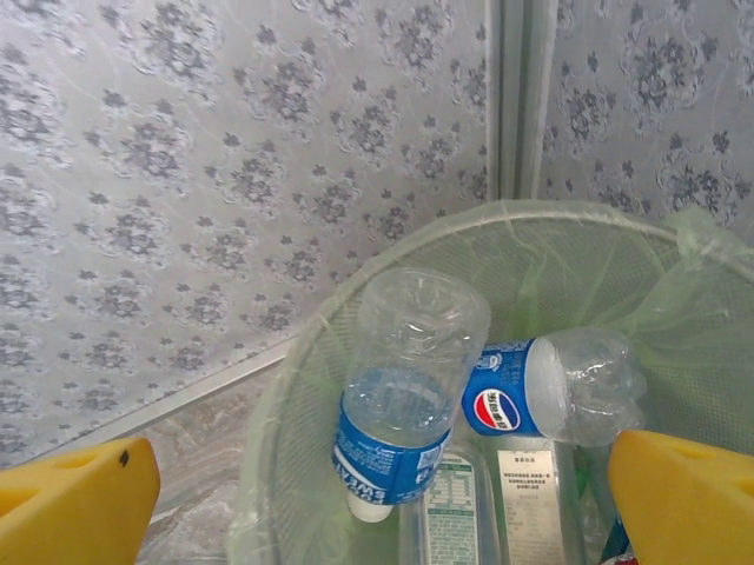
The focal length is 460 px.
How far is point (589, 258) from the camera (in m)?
0.269
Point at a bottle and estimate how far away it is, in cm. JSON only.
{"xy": [422, 323], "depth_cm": 22.7}
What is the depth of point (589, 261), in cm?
27.1
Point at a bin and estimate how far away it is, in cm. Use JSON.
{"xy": [556, 265], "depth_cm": 28.3}
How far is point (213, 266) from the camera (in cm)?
46.7
